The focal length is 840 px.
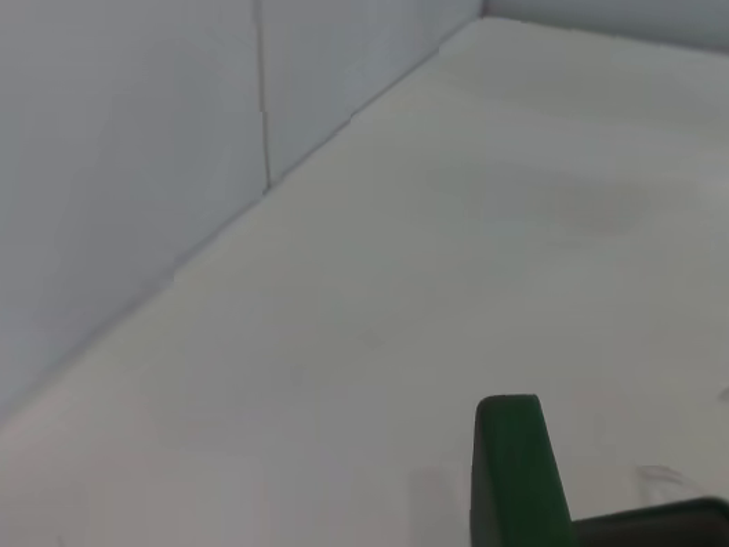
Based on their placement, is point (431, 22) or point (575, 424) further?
point (431, 22)

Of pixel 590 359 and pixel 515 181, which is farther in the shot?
pixel 515 181

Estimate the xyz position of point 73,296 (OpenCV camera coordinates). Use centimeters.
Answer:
(-14.1, 1.1, 40.6)

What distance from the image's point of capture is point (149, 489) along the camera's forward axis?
358 mm

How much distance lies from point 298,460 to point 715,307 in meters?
0.24

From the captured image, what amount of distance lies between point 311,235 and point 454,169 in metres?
0.12

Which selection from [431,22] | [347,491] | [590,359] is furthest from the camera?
[431,22]

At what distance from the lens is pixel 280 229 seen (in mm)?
518

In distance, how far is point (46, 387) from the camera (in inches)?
16.07

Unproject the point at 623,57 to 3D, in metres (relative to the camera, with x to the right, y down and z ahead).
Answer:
(0.221, -0.186, 0.732)

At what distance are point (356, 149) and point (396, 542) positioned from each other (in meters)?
0.33

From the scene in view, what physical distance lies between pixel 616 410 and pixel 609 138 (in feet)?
0.91

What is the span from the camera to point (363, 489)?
0.36m

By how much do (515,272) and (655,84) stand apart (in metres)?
0.29

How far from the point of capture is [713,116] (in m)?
0.64

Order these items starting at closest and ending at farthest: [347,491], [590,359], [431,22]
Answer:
[347,491], [590,359], [431,22]

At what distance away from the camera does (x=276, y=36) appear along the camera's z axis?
0.50 meters

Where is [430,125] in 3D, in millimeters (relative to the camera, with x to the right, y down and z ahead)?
(49, -111, 631)

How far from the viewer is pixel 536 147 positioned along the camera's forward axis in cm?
60.3

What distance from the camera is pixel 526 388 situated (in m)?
0.41

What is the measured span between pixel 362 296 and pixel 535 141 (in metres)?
0.22

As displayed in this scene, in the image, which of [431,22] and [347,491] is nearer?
[347,491]

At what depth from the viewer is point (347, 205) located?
1.776 feet
